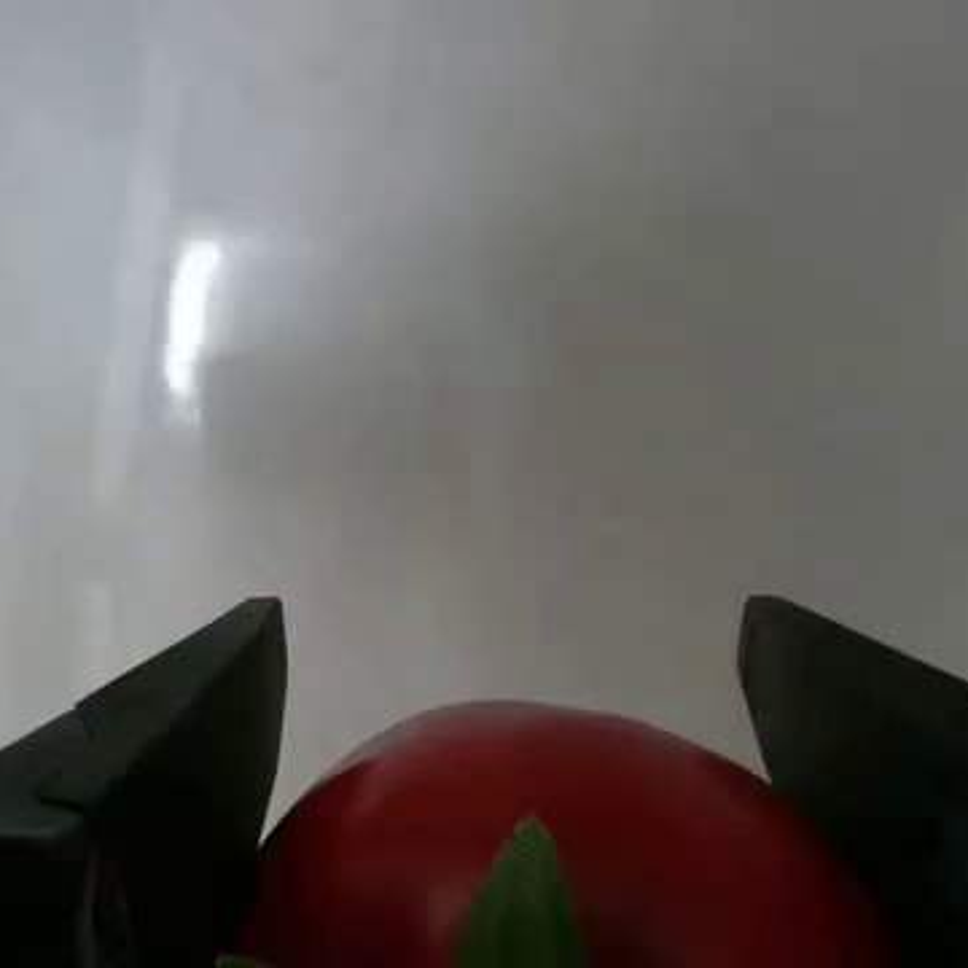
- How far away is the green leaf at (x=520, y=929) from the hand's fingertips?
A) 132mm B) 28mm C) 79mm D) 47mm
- D) 47mm
